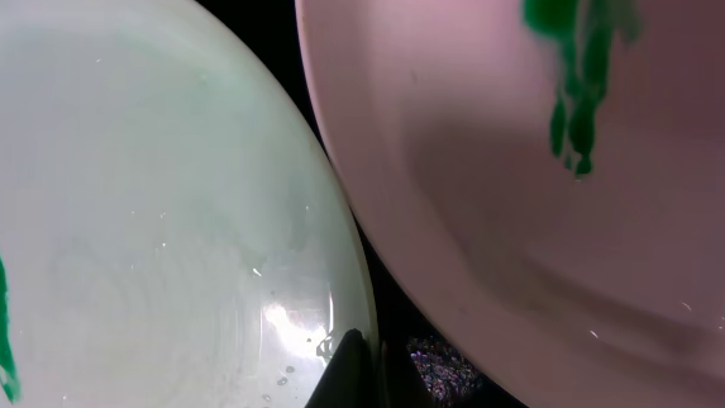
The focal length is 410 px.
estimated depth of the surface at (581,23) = 7.9cm.
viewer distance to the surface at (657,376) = 8.6cm.
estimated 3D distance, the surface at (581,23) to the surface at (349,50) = 4.5cm.
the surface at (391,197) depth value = 8.6cm.
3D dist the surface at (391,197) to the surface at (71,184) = 9.0cm.
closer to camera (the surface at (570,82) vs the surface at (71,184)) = The surface at (570,82).
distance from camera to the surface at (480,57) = 8.4cm.
